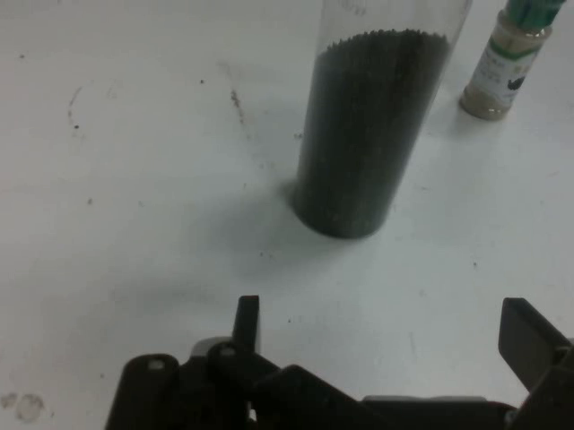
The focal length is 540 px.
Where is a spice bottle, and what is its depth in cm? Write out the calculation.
Location: (504, 57)
Endpoints: (487, 43), (532, 64)
Apparent size = sqrt((532 - 487)^2 + (64 - 43)^2) = 50 px
Physical size ≈ 3.5 cm
Depth = focal length * physical size / apparent size = 540 * 3.5 / 50 = 37.8 cm
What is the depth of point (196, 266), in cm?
31.4
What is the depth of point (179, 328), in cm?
28.9
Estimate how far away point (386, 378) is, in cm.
28.2
